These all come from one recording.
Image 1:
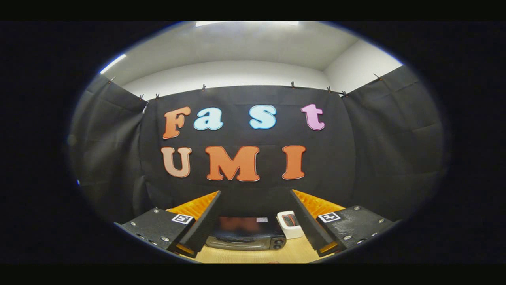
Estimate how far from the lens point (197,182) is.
91.3 centimetres
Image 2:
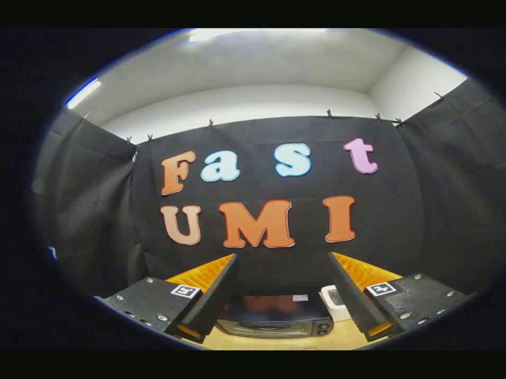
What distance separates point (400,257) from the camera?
68.4 centimetres
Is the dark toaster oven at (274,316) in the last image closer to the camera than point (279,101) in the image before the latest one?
yep
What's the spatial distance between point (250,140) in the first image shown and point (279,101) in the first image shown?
45.2 centimetres
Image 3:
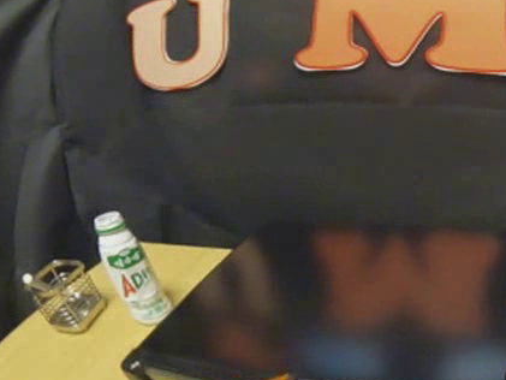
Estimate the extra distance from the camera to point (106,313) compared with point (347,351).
42.1 centimetres
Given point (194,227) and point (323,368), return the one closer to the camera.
point (323,368)
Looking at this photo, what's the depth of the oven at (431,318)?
19.9 centimetres
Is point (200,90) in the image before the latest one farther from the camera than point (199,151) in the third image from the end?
yep
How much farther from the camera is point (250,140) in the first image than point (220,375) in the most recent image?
76.5 centimetres
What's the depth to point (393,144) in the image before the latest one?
87.3 centimetres
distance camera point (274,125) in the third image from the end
98.0 centimetres
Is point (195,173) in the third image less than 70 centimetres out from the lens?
nope
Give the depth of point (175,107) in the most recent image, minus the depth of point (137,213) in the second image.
-18.9 centimetres
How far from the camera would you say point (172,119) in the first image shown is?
97.3 centimetres
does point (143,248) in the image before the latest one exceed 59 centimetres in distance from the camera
yep
